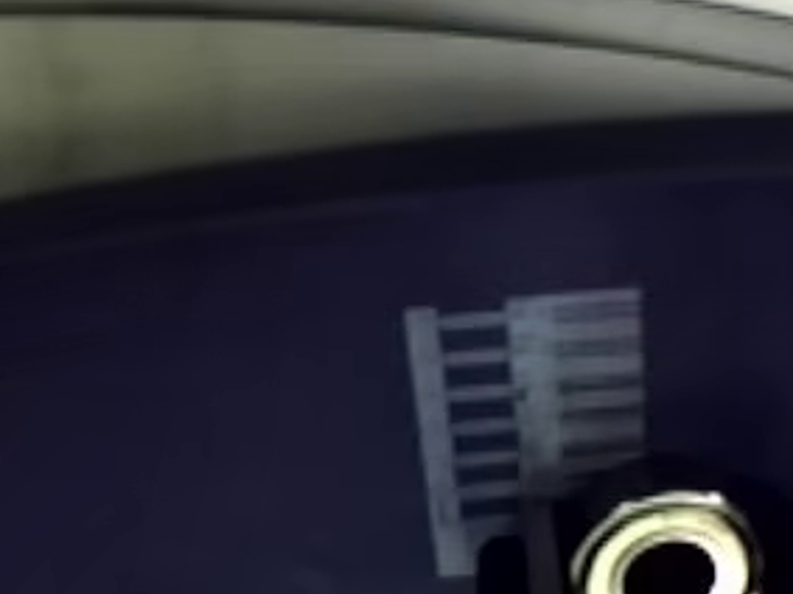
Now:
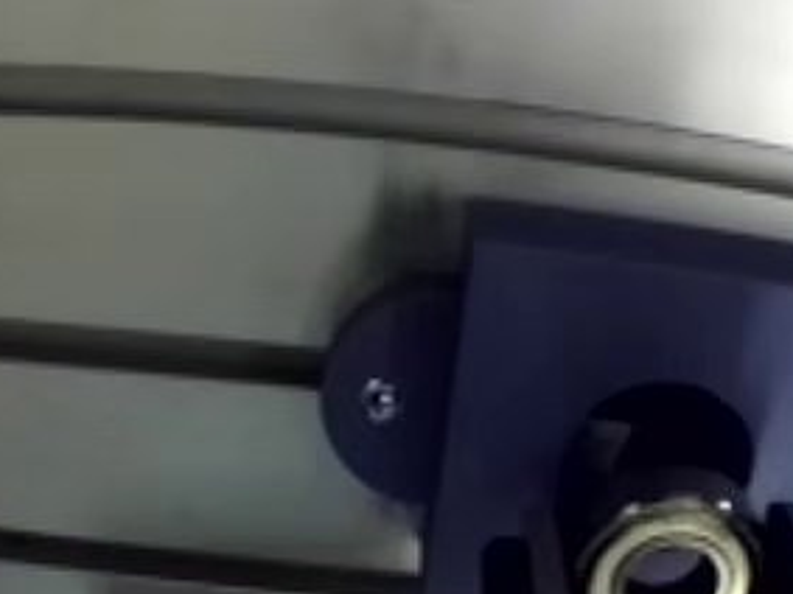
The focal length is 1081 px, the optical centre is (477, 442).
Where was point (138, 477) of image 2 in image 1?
out of view
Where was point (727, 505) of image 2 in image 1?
moved
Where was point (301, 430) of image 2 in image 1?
out of view
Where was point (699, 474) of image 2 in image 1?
moved
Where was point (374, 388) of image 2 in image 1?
out of view
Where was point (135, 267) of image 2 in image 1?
out of view
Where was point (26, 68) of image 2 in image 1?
out of view
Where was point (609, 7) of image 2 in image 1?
out of view
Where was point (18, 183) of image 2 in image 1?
out of view
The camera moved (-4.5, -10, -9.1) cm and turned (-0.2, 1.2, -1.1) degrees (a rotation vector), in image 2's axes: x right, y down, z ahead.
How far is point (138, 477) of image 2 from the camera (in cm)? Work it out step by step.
In image 1: out of view, so can't triangulate
Estimated depth ≈ 21.3 cm
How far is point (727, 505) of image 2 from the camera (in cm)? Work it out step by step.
In image 1: it moved, so can't triangulate
Estimated depth ≈ 17.0 cm
